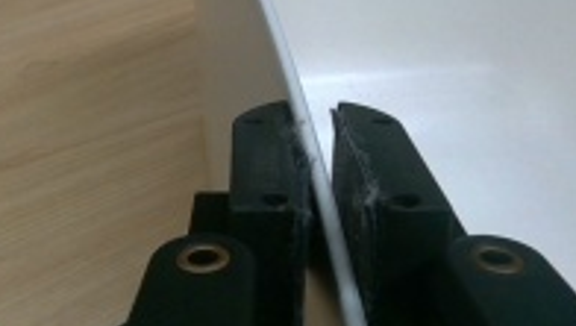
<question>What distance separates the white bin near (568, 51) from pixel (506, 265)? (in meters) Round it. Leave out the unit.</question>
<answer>0.26</answer>
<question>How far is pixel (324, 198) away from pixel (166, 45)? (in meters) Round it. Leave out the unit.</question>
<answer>0.27</answer>
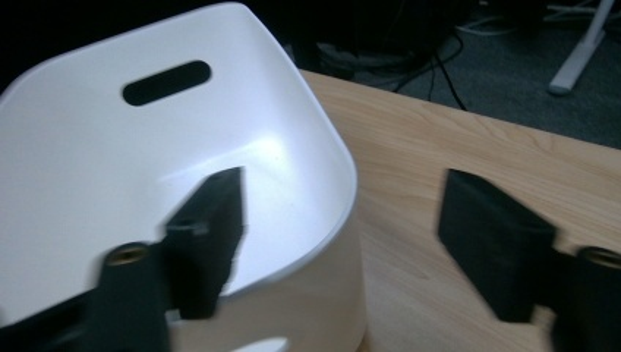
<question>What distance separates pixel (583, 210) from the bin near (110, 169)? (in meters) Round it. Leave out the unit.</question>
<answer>0.39</answer>
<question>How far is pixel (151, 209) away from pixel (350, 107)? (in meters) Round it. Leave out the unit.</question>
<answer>0.24</answer>
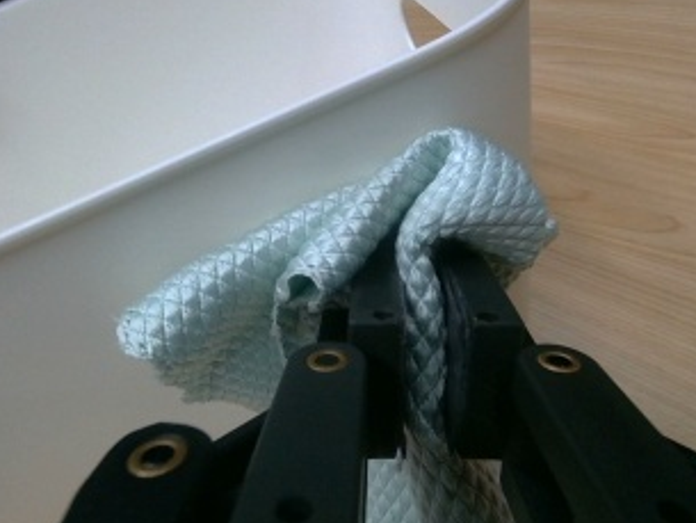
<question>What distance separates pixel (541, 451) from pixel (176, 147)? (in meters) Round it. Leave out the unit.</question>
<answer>0.24</answer>
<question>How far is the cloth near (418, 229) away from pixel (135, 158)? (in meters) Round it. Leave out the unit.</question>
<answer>0.22</answer>
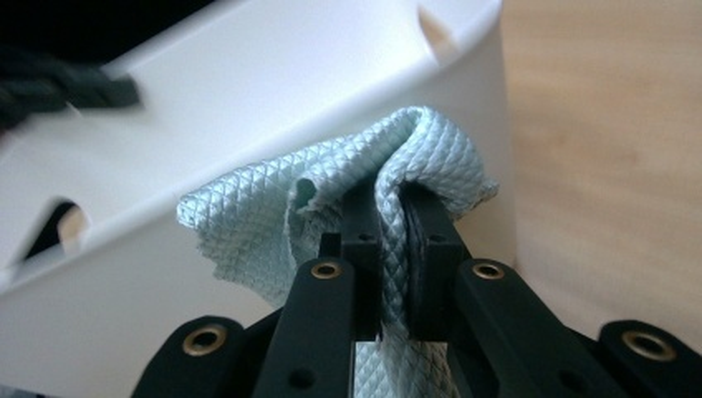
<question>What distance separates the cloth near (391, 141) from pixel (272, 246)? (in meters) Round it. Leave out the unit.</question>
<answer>0.04</answer>
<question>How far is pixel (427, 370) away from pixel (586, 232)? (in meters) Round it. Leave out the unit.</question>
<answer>0.16</answer>
